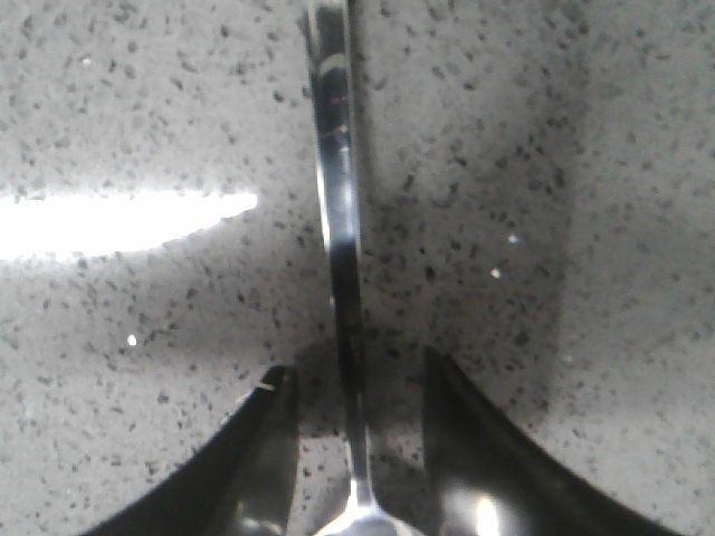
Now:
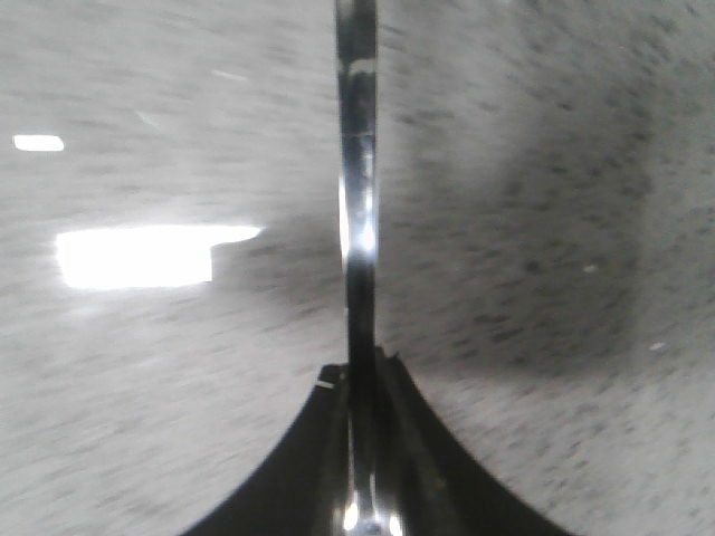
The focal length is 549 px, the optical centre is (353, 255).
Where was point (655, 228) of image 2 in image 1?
[566, 228]
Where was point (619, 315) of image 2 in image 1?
[526, 325]
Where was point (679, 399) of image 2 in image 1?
[589, 414]
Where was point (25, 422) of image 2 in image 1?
out of view
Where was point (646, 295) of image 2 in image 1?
[555, 303]
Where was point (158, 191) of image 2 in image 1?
out of view
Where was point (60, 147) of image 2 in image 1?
out of view
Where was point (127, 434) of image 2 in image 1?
out of view
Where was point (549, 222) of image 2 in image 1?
[448, 222]
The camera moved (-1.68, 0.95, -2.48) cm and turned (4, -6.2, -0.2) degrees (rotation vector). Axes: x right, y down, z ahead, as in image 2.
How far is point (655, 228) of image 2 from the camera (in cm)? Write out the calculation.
Same point in image 1: (566, 228)
Lens distortion: small
With the camera's turn undone = (566, 228) rotated by (-4, 6.2, 0.2) degrees = (637, 267)
Shift in y = 267 - 228 = 39 px
Pixels from centre = 267 - 255 = 12 px
Depth = (focal length * move down - pixels from centre * move ahead) / shift = (549 * 0.95 - 12 * (-2.48)) / 39 = (521.55 - (-29.76)) / 39 = 551.31 / 39 = 14.1 cm
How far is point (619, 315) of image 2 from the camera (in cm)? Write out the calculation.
Same point in image 1: (526, 325)
Lens distortion: small
With the camera's turn undone = (526, 325) rotated by (-4, 6.2, 0.2) degrees = (596, 369)
Shift in y = 369 - 315 = 54 px
Pixels from centre = 369 - 255 = 114 px
Depth = (focal length * move down - pixels from centre * move ahead) / shift = (549 * 0.95 - 114 * (-2.48)) / 54 = (521.55 - (-282.72)) / 54 = 804.27 / 54 = 14.9 cm
